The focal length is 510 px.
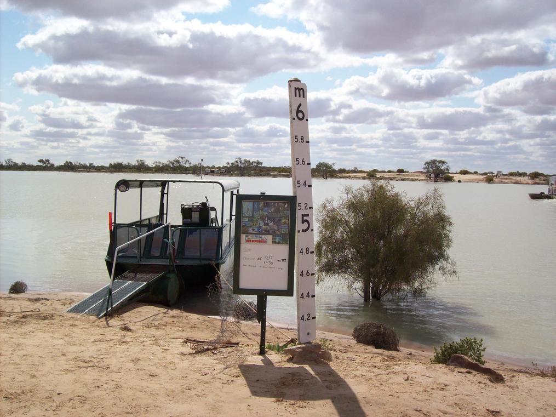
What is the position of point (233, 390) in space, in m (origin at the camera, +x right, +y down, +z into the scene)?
(-0.47, 1.92, 5.42)

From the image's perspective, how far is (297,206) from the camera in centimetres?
716

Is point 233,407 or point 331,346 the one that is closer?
point 233,407

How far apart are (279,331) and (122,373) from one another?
4448mm

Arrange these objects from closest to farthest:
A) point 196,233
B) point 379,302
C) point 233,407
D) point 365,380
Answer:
1. point 233,407
2. point 365,380
3. point 196,233
4. point 379,302

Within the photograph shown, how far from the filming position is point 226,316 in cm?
1030

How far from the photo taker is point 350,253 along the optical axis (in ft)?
52.1

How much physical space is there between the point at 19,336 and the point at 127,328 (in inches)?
64.5

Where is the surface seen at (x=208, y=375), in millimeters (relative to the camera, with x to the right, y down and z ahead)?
(-796, 1912, 5859)

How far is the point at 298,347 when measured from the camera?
22.1ft

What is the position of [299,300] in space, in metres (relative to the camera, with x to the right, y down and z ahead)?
(0.31, 1.28, 7.18)

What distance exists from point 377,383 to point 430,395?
2.01 feet

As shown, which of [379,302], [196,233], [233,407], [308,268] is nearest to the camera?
[233,407]

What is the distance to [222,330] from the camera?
8.06m

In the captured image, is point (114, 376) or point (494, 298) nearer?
point (114, 376)

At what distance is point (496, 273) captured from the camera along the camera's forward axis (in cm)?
2219

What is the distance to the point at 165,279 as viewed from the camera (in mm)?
11992

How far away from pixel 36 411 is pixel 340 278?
41.9ft

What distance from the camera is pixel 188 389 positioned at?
5.38 meters

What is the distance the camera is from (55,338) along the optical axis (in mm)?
7152

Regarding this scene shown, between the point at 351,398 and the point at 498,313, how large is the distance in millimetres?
12006

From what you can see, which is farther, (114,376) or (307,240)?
(307,240)

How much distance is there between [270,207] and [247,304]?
5307mm
